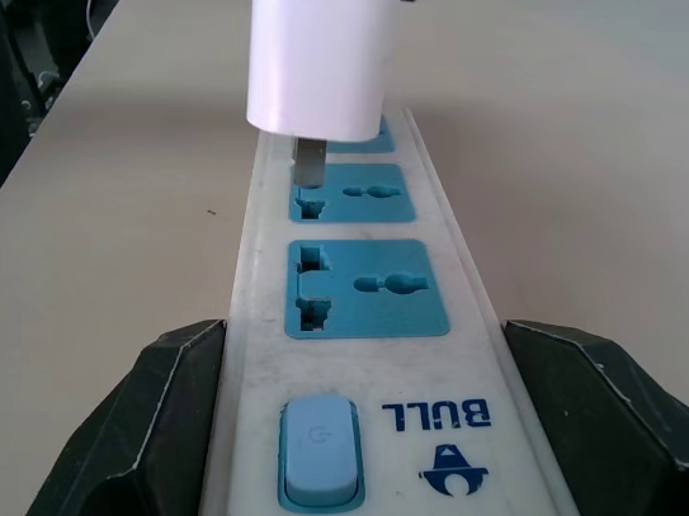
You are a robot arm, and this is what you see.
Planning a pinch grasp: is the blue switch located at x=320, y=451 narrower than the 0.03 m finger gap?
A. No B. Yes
B
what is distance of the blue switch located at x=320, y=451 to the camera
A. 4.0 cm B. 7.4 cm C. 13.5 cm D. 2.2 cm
B
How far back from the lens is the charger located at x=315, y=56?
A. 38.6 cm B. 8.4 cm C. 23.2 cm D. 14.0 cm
B
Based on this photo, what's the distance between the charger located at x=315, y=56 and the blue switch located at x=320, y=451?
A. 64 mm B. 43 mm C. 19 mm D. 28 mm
A
